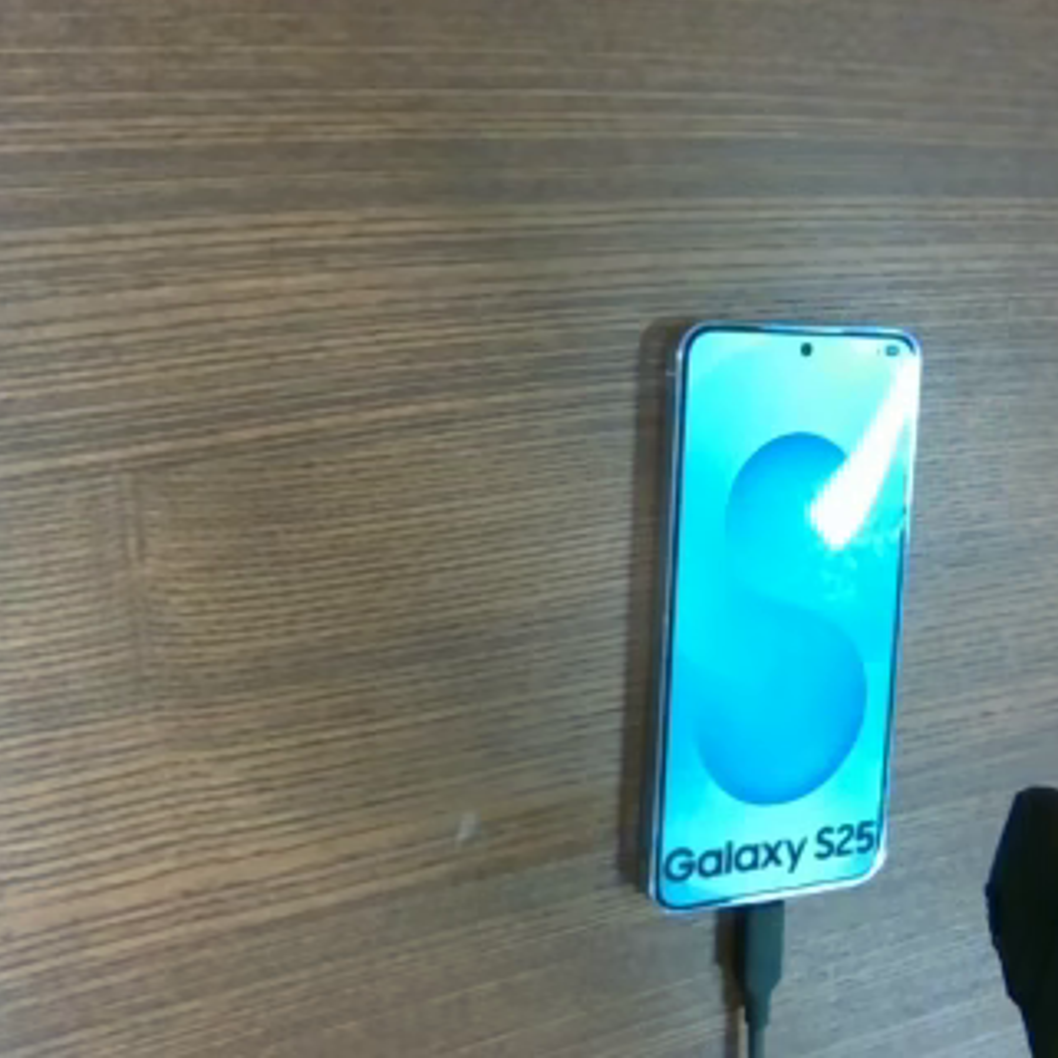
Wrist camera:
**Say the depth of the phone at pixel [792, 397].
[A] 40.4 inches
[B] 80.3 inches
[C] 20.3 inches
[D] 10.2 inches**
D

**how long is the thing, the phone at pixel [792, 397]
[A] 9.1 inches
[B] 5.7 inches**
B

